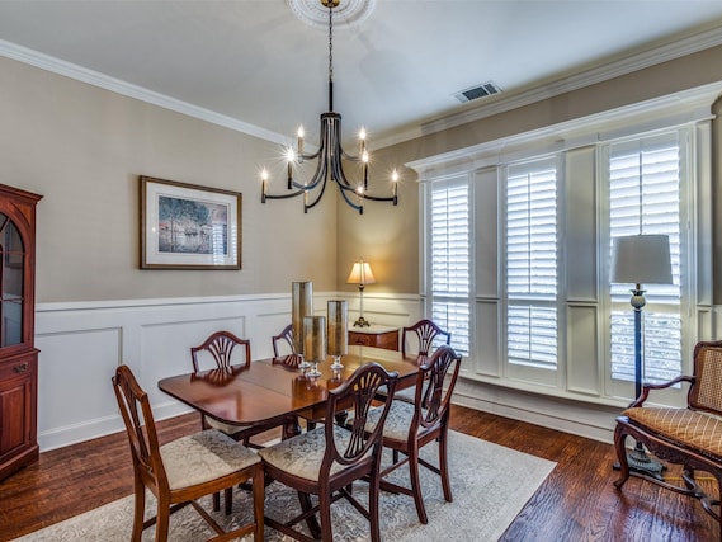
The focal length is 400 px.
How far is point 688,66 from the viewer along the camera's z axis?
2.93 m

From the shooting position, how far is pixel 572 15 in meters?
2.57

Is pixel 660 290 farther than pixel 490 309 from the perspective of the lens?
No

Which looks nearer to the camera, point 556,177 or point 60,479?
point 60,479

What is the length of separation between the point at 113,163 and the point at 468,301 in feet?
11.4

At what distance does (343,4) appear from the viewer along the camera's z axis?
240 centimetres

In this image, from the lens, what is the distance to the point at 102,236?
320 centimetres

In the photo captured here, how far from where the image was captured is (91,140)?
3.15 metres

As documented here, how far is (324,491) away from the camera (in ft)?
5.59

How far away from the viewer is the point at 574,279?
11.0 feet

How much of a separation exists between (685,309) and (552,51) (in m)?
2.08

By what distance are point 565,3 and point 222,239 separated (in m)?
3.34

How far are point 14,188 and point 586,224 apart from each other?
13.7ft

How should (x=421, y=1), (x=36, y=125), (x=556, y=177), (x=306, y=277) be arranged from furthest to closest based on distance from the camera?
1. (x=306, y=277)
2. (x=556, y=177)
3. (x=36, y=125)
4. (x=421, y=1)

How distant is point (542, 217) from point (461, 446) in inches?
80.5

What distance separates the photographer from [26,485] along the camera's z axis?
242cm

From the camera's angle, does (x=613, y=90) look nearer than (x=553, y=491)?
No

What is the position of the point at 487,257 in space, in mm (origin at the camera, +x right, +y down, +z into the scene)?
(1220, -135, 3872)

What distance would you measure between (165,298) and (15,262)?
1183 mm

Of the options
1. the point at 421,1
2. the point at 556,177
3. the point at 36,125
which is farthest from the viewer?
the point at 556,177

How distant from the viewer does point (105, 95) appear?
3224 millimetres

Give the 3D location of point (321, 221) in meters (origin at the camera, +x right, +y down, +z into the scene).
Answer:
(-0.52, -0.64, 5.10)

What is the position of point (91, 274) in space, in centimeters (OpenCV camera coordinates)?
(-220, 3, 314)
